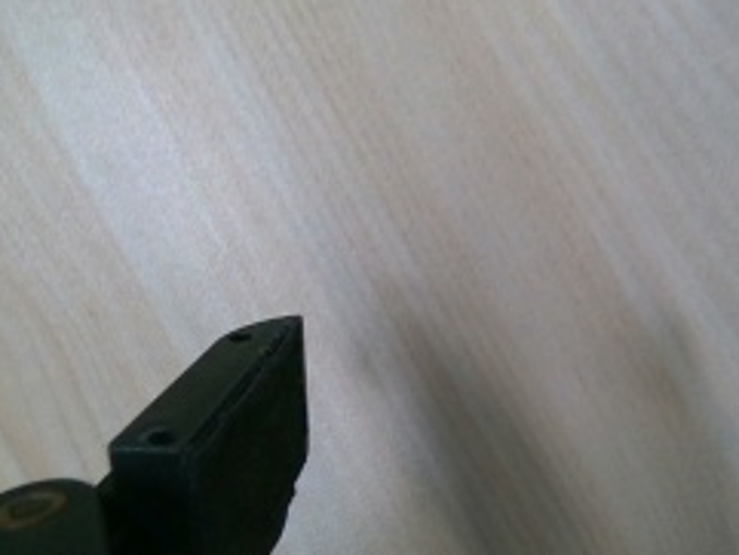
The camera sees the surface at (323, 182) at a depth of 5.1 inches.
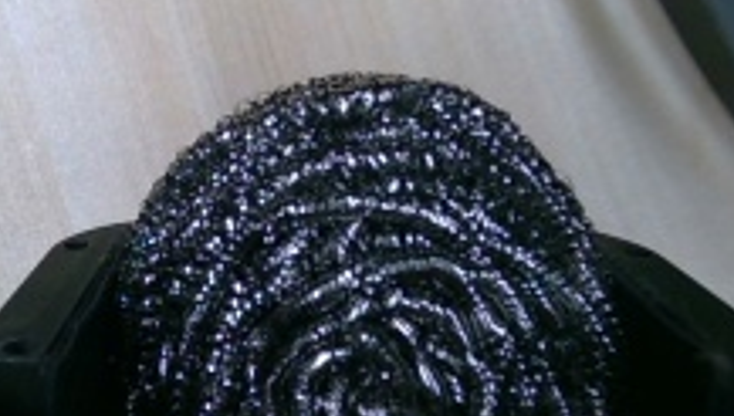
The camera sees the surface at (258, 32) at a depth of 6.1 inches.
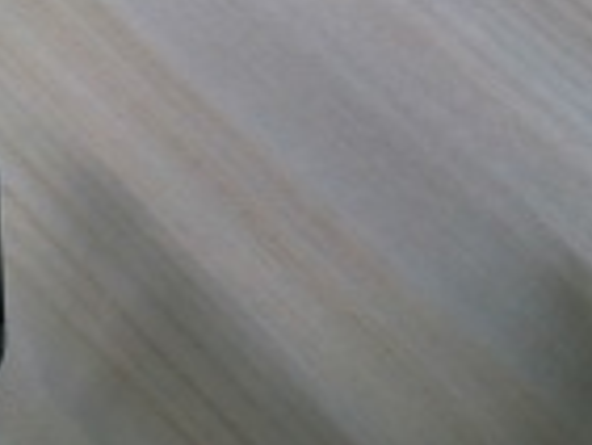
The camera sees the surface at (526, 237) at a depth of 4.7 inches.
